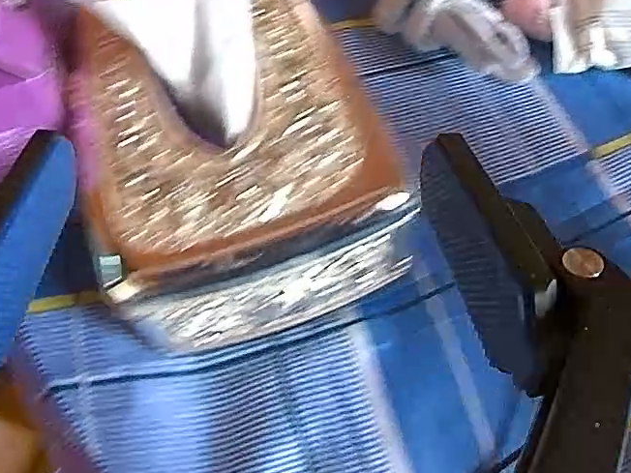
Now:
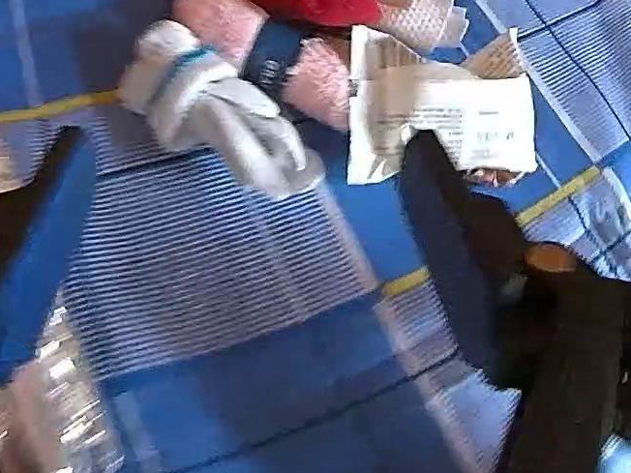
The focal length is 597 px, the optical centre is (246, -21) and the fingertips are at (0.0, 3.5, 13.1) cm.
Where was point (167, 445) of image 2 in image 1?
[438, 266]
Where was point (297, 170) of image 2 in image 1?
[519, 60]
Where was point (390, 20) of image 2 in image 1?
out of view
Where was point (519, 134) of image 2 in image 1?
out of view
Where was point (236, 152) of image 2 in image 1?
[477, 39]
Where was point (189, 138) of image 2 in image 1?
[434, 41]
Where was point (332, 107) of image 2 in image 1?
[538, 17]
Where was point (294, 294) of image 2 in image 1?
[524, 155]
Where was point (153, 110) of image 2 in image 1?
[407, 19]
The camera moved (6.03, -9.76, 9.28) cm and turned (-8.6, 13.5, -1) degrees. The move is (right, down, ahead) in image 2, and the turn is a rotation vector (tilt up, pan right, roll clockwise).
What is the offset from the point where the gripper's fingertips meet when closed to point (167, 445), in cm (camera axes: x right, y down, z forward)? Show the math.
Same point in image 1: (438, 266)
Lens distortion: too large to triangulate
Depth by eye ≈ 19.7 cm
Right of the camera ≈ -3.4 cm
Down from the camera ≈ 20.0 cm
From the fingertips = (right, down, depth) - fingertips = (-3.4, 20.0, 19.7) - (0.0, 3.5, 13.1) = (-3.4, 16.5, 6.6) cm
Between the fingers? no
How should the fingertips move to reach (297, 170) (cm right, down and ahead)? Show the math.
Same point in image 1: (519, 60)
Lens distortion: noticeable, but triangulation still works here
Without the rotation = (519, 60) rotated by (8.6, -13.5, 1) degrees = (360, -30)
Disparity in y = -30 - 170 = -200 px
Pixels from centre = -30 - (-21) = -9 px
Depth = (focal length * move down - pixels from centre * move ahead) / disparity = (597 * (-9.76) - (-9) * 9.28) / (-200) = (-5826.72 - (-83.52)) / (-200) = -5743.2 / (-200) = 28.7 cm
Right of the camera ≈ 2.6 cm
Down from the camera ≈ 9.6 cm
From the fingertips = (right, down, depth) - fingertips = (2.6, 9.6, 28.7) - (0.0, 3.5, 13.1) = (2.6, 6.1, 15.6) cm
Between the fingers? no
